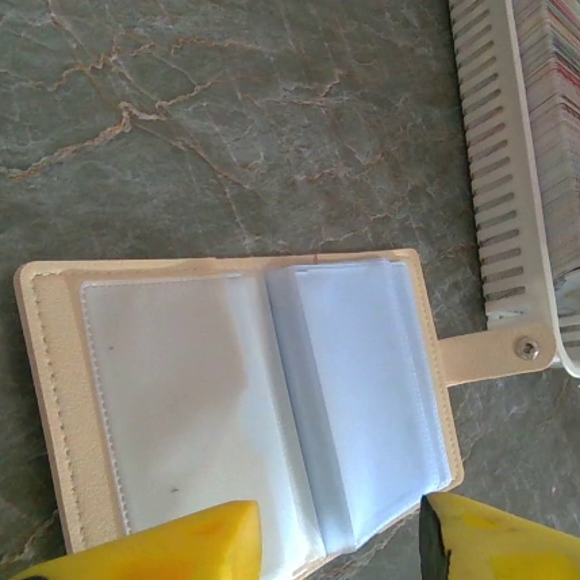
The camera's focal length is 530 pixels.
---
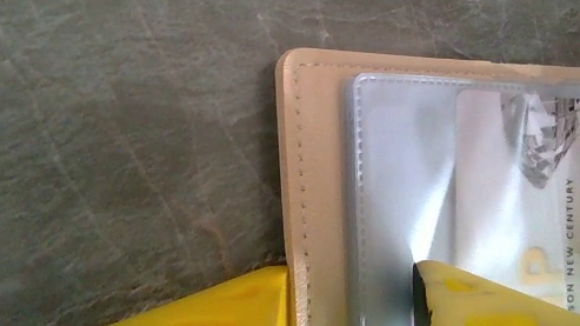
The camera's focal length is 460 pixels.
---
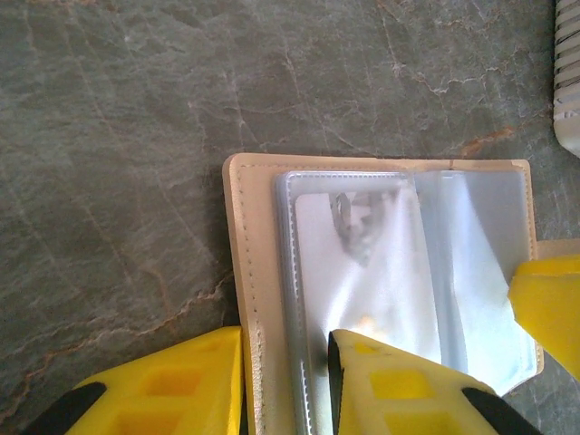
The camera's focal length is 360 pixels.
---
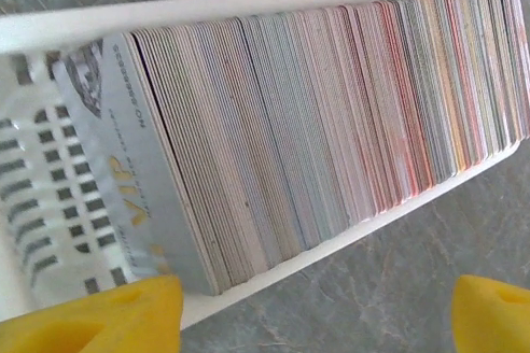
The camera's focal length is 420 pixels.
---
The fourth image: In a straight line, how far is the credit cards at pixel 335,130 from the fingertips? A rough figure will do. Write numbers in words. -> three inches
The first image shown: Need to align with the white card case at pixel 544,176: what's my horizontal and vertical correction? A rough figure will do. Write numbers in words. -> four inches right; one inch up
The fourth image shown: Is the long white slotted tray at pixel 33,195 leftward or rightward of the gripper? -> left
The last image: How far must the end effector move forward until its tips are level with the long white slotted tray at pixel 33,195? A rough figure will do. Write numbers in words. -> two inches
